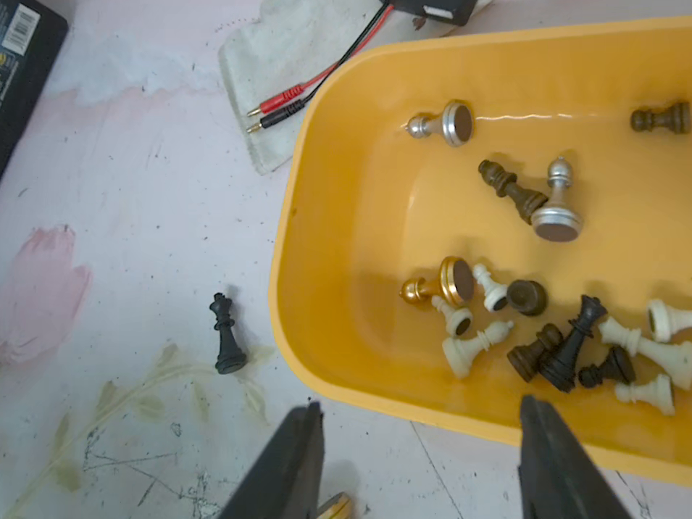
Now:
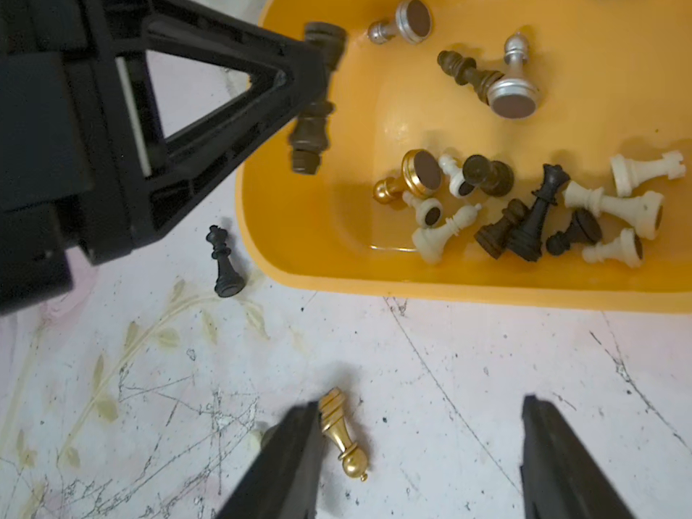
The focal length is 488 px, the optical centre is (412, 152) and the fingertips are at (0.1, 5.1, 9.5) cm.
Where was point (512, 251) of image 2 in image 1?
[544, 377]
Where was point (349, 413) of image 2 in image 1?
out of view
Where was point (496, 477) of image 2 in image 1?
out of view
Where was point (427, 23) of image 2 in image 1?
[470, 128]
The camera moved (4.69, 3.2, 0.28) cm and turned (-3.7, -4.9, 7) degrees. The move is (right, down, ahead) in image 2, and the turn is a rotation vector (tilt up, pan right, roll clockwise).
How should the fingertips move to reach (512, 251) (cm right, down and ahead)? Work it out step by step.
Same point in image 1: (544, 377)
Lens distortion: small
Corrected for the turn = (544, 377) rotated by (3.7, 4.9, -7) degrees = (611, 326)
Parallax in x = 611 - 512 = 99 px
Pixels from centre = 611 - 412 = 199 px
Depth = (focal length × move right - pixels from centre × move ahead) / parallax = (488 × 4.69 - 199 × 0.28) / 99 = (2288.72 - 55.72) / 99 = 2233 / 99 = 22.6 cm
Right of the camera ≈ 4.6 cm
Down from the camera ≈ 4.2 cm
Offset = (right, down, depth) - fingertips = (4.6, 4.2, 22.6) - (0.1, 5.1, 9.5) = (4.5, -0.9, 13.1) cm
Between the fingers? no
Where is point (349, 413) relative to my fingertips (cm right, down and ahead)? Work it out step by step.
Same point in image 1: out of view, so can't triangulate
Depth by eye ≈ 26.4 cm
Right of the camera ≈ -3.4 cm
Down from the camera ≈ 13.2 cm
Offset = (right, down, depth) - fingertips = (-3.4, 13.2, 26.4) - (0.1, 5.1, 9.5) = (-3.5, 8.1, 16.9) cm
Between the fingers? no
